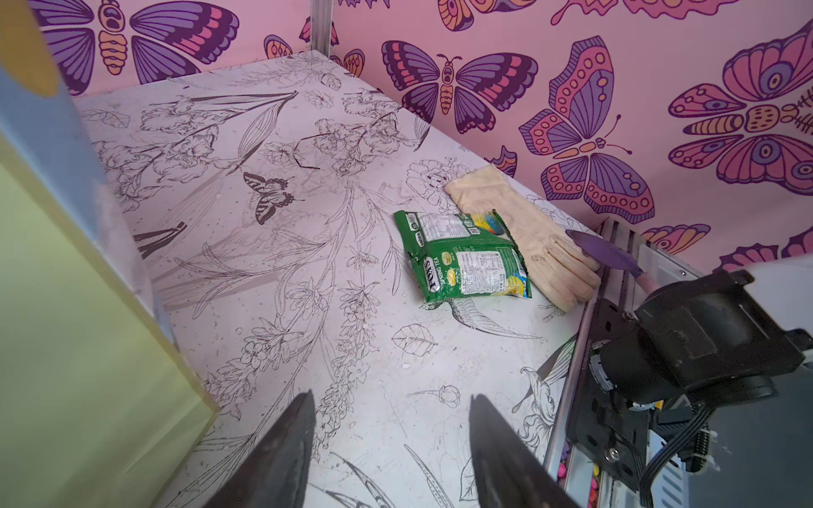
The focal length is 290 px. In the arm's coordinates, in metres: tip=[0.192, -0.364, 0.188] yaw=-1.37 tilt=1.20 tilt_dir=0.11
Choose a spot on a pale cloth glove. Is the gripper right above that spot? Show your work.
Pale cloth glove: pixel (563, 269)
Spot straight below the gripper: (341, 470)
Offset right in the picture ≈ 0.286 m
Offset up in the picture ≈ 0.222 m
Picture right, in the arm's axes = (cos(yaw), sin(yaw)) = (cos(-1.37), sin(-1.37)) = (0.199, -0.980)
Picture up, in the arm's axes = (-sin(yaw), cos(yaw)) = (0.980, 0.199)
Move = offset right · picture right + offset up · picture up = 0.286 · (0.199, -0.980) + 0.222 · (0.980, 0.199) = (0.274, -0.236) m
New position = tip + move = (0.192, -0.364) + (0.274, -0.236) = (0.466, -0.600) m
Distance to move = √(0.274² + (-0.236)²) = 0.362 m
Lined up (within 0.02 m)? 0.362 ≥ 0.02, so no
